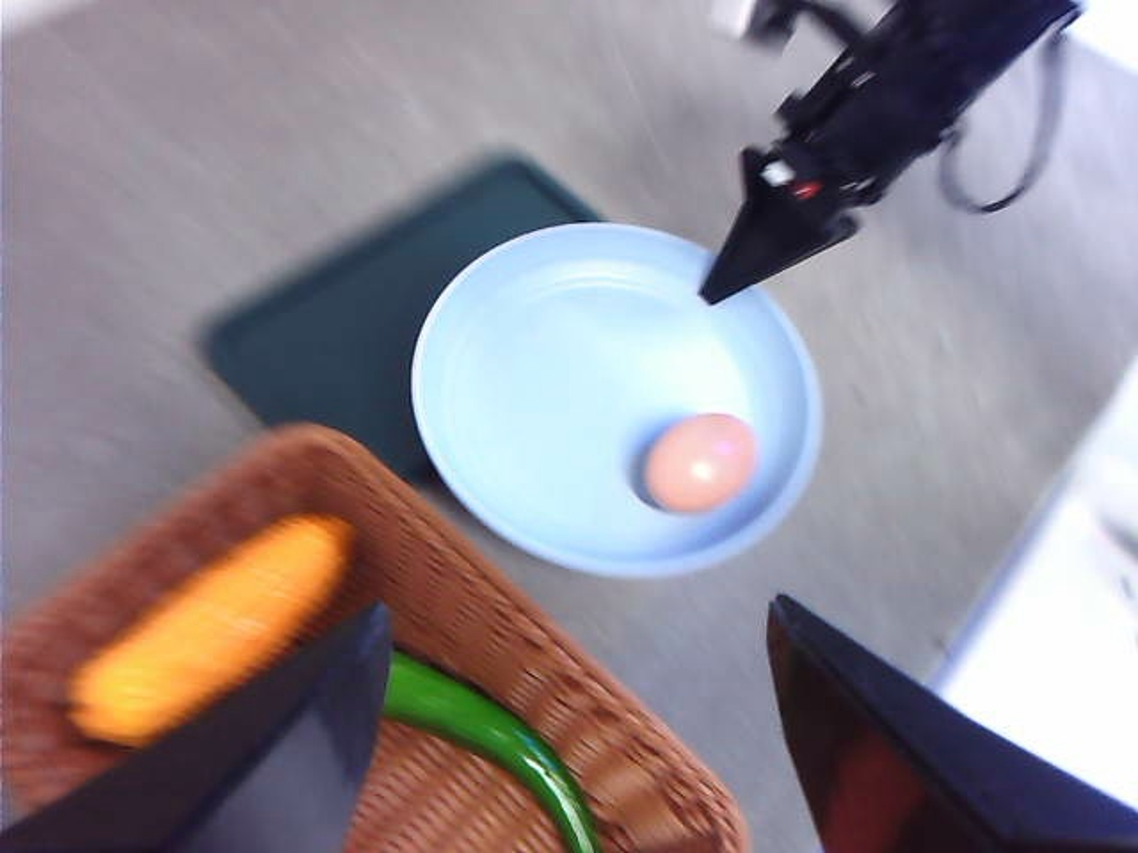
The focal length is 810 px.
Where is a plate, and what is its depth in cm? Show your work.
Pixel: (536, 374)
Opposite edges: (449, 285), (780, 519)
Apparent size = √((780 - 449)² + (519 - 285)²) = 405 px
Physical size ≈ 21.9 cm
Depth = focal length · physical size / apparent size = 810 · 21.9 / 405 = 43.8 cm
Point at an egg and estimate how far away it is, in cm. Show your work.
Pixel: (697, 459)
Opposite edges: (644, 463), (758, 463)
Apparent size = 758 - 644 = 114 px
Physical size ≈ 6.3 cm
Depth = focal length · physical size / apparent size = 810 · 6.3 / 114 = 44.8 cm
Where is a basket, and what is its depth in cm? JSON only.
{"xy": [518, 660], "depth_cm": 38.0}
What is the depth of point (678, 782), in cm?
35.0
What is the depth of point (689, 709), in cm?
42.3
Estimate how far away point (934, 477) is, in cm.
51.7
